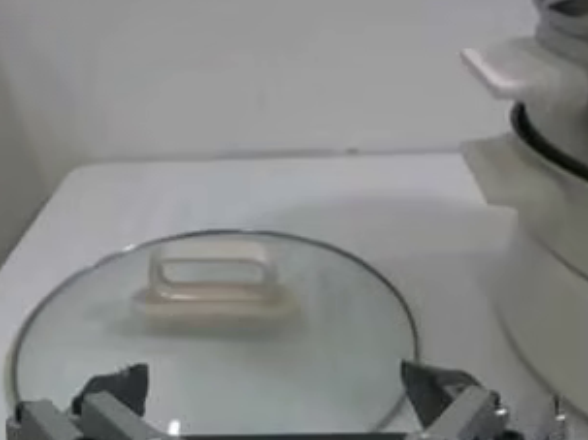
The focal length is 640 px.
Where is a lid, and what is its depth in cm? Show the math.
Pixel: (266, 326)
Endpoints: (22, 332), (416, 332)
Size in pixels = 416 − 22 = 394 px
True size ≈ 28.3 cm
Depth = focal length × true size / size in pixels = 640 × 28.3 / 394 = 46.0 cm
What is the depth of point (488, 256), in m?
0.531
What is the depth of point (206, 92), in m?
0.733
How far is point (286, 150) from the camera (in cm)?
75.6
